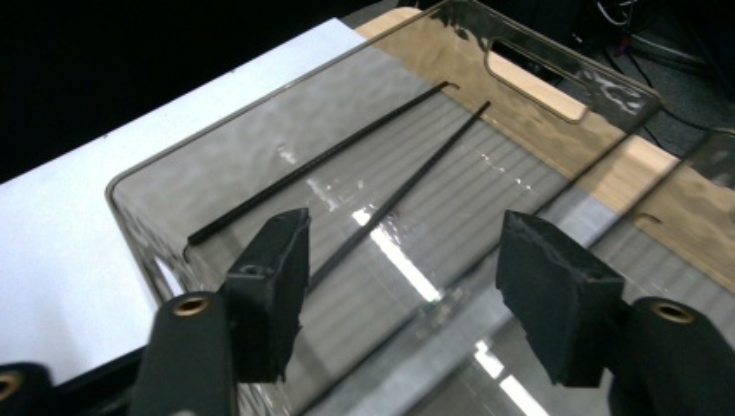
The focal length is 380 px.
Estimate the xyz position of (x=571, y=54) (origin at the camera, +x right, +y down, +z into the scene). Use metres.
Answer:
(0.123, -0.093, 0.226)

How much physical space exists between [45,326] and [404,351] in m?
0.225

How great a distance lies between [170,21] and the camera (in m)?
0.413

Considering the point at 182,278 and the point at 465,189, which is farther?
the point at 465,189

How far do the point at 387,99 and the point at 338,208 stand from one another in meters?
0.098

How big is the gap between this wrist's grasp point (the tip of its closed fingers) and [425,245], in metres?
0.136

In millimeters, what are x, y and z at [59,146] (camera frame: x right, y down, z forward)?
(-320, -64, 389)

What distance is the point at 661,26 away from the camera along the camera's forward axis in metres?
1.329

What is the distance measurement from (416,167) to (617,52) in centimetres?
145.0

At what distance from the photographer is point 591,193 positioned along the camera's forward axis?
0.255 meters

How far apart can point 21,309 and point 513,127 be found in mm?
364

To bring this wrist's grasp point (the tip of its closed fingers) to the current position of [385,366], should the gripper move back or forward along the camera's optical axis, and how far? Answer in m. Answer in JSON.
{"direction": "forward", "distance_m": 0.093}

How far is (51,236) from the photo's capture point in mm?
272

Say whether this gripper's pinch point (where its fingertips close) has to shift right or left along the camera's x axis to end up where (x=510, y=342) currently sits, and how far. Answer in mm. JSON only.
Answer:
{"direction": "right", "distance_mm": 70}

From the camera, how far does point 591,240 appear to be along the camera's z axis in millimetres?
233

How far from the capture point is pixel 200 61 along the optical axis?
1.480 feet

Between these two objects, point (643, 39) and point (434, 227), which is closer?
point (434, 227)

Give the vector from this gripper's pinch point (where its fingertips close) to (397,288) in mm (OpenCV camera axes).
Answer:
(10, 42, 117)

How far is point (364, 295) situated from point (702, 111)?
146.6 cm

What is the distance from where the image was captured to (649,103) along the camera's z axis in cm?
20.3

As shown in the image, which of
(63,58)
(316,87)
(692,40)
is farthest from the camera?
(692,40)

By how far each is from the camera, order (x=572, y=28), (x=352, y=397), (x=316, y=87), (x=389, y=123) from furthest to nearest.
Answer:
(x=572, y=28), (x=389, y=123), (x=316, y=87), (x=352, y=397)

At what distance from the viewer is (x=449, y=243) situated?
243mm

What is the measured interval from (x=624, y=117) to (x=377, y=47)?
0.159 m

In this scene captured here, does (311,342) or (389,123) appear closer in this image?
(311,342)

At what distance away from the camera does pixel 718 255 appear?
0.712 feet

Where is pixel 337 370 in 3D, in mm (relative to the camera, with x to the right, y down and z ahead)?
(-16, 89, 206)
